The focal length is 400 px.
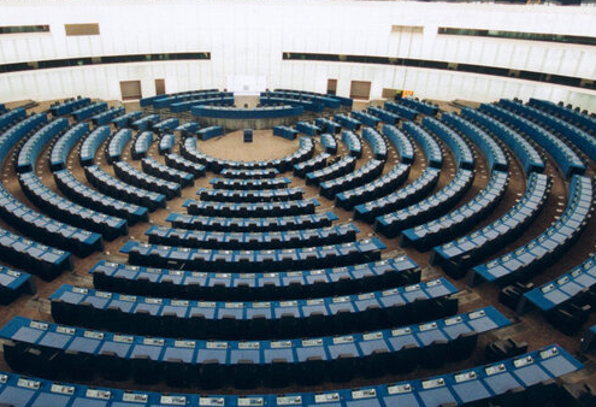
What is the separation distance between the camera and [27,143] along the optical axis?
66.7 feet

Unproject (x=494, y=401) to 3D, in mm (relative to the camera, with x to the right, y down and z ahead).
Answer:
(3789, 3848, 8114)

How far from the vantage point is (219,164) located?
21.5 meters

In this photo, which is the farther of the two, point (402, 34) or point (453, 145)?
point (402, 34)

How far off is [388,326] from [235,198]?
9.23m

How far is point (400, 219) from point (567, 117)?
18.9 meters

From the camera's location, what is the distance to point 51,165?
19.1 m

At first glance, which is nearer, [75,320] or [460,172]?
[75,320]

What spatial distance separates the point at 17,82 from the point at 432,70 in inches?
1326

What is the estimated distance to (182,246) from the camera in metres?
13.8

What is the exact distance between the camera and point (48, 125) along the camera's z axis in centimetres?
2338

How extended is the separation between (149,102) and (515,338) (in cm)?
2968

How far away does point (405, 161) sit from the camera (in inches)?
844

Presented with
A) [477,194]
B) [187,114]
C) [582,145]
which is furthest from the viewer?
[187,114]

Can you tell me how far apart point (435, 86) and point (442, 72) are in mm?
1232

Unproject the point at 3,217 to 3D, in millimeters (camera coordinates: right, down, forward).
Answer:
(-11662, 539, 14960)

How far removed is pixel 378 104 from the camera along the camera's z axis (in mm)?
35028

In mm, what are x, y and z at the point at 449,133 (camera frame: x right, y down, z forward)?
(9066, -4279, 24641)

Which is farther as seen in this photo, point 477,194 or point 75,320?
point 477,194

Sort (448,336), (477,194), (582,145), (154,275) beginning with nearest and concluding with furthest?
(448,336), (154,275), (477,194), (582,145)

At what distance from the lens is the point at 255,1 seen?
32980mm

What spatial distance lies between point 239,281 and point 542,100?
2865cm

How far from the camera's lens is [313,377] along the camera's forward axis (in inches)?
360
